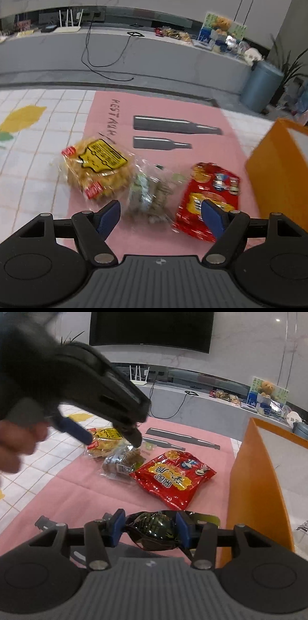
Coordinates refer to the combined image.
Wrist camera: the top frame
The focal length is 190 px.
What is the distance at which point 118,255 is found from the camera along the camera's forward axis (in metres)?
0.18

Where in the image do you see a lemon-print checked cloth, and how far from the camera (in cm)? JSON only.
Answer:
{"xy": [7, 166], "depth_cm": 21.9}

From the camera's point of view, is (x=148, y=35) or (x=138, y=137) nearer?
(x=138, y=137)

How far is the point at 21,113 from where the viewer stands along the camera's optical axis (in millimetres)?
293

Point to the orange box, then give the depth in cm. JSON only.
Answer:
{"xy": [294, 187], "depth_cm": 18.3}

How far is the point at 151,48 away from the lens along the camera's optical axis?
116.6cm

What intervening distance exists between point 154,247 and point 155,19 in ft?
5.12

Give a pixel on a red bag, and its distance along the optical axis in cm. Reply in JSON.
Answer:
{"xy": [210, 192], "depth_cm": 22.8}

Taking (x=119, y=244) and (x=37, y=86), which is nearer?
(x=119, y=244)

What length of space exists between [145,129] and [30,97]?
26.5 centimetres

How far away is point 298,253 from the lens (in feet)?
0.16

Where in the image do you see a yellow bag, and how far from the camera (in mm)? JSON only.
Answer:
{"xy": [98, 169], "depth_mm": 214}

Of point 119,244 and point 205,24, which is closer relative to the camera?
point 119,244

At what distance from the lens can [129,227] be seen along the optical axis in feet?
0.67

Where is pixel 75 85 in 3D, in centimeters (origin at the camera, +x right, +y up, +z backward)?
(-51.7, 44.9, -111.6)

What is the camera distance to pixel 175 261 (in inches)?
2.29

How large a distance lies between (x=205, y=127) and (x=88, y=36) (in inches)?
45.66

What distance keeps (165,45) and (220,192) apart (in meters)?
1.23

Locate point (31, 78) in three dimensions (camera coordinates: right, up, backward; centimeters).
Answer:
(-90.9, 55.7, -110.2)

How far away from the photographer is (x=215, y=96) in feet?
4.48

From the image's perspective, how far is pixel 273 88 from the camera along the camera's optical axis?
1187 mm

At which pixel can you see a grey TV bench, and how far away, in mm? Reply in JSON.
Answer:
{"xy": [134, 55], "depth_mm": 1200}
